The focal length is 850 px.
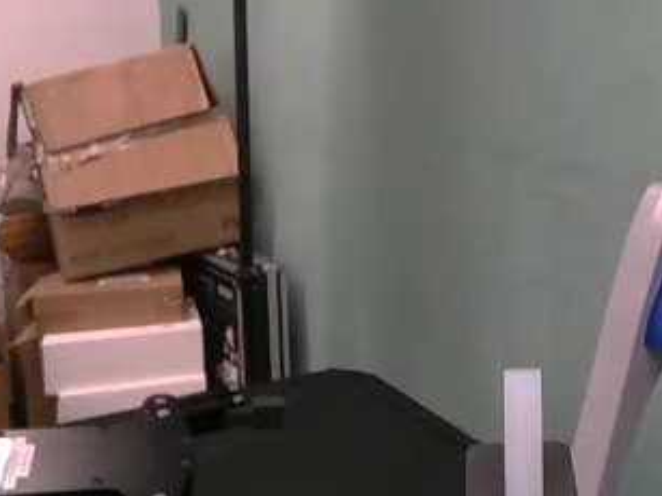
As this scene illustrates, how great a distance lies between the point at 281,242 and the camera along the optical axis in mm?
1916

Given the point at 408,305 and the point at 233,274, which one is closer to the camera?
the point at 408,305

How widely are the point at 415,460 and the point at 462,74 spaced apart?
63.9 centimetres

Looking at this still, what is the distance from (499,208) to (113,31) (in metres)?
1.81

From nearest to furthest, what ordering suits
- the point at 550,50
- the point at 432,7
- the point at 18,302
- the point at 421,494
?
the point at 421,494
the point at 550,50
the point at 432,7
the point at 18,302

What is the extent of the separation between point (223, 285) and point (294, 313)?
6.68 inches

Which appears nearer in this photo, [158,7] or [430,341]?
[430,341]

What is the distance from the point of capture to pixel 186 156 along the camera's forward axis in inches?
73.62

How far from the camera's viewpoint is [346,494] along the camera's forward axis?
0.67 meters

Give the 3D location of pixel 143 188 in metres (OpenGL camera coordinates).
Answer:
(-0.383, 0.127, -1.840)

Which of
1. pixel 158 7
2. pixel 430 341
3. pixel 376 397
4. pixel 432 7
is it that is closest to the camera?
pixel 376 397

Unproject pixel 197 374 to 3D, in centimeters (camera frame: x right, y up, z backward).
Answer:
(-26.6, -25.4, -183.3)

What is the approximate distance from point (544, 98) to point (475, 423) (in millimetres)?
515

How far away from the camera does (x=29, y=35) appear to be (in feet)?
8.32

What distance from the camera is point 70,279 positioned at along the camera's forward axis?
74.80 inches

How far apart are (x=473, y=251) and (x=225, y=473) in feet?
1.96

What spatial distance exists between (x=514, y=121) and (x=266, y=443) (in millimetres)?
544

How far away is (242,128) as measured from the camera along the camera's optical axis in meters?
1.25

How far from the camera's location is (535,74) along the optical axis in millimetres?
1033

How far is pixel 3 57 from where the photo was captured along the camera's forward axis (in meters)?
2.52

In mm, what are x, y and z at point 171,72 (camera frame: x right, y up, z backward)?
(-339, 382, -1877)

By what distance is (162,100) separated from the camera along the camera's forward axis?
1871mm
